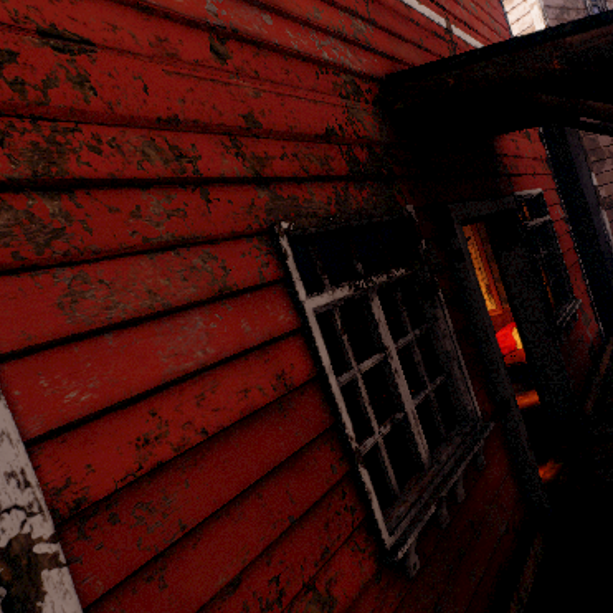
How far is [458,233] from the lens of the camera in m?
3.61

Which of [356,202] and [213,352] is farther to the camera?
[356,202]

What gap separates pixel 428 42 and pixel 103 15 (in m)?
3.38

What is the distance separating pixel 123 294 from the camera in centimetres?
160

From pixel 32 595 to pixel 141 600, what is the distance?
31 cm

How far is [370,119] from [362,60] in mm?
442

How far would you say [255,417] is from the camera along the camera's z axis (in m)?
1.90

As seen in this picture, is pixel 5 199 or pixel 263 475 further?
pixel 263 475

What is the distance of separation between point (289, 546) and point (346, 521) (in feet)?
1.10

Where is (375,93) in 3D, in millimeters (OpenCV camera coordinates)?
(454, -1351, 3404)

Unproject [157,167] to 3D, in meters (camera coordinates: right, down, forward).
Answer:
(-0.49, -0.46, 1.83)

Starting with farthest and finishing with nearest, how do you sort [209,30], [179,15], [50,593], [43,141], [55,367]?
[209,30]
[179,15]
[43,141]
[55,367]
[50,593]

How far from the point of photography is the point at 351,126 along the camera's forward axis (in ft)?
9.78

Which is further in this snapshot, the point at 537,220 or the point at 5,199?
the point at 537,220

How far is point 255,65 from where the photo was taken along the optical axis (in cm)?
245

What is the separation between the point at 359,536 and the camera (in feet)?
7.12

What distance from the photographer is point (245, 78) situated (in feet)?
7.76

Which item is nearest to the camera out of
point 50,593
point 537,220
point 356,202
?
point 50,593

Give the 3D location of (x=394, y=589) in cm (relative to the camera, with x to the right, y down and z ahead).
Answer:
(39, 124, 224)

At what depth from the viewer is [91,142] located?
166 cm

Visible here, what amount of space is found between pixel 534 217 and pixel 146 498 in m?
5.95

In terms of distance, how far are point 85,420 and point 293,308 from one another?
3.23 feet

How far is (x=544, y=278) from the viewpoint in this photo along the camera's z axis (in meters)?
5.97
